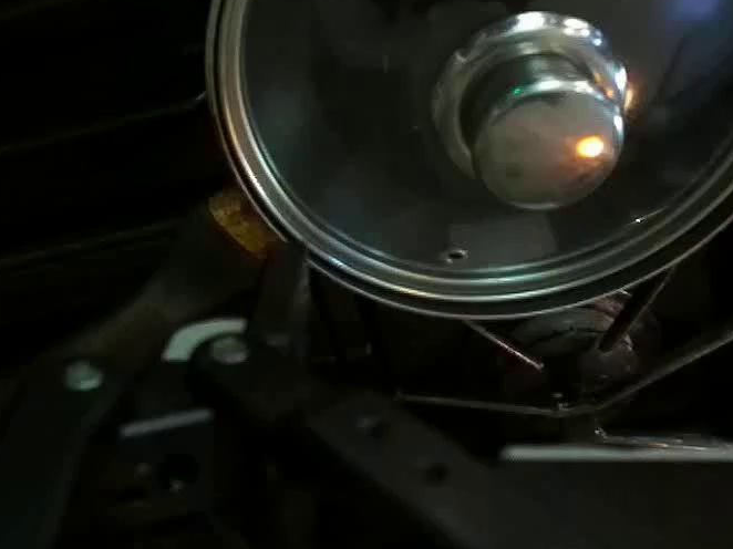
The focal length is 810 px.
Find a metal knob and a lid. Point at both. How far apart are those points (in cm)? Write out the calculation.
Metal knob: pixel (534, 86), depth: about 22.8 cm
Lid: pixel (519, 40), depth: about 24.2 cm
Gap in the image plane: about 1.6 cm
Depth gap = 24.2 - 22.8 = 1.4 cm
Total distance = sqrt(gap in the image plane^2 + depth gap^2) = sqrt(1.6^2 + 1.4^2) = 2.1 cm
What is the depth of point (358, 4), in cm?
25.6
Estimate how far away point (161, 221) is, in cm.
34.5
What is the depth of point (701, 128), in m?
0.292
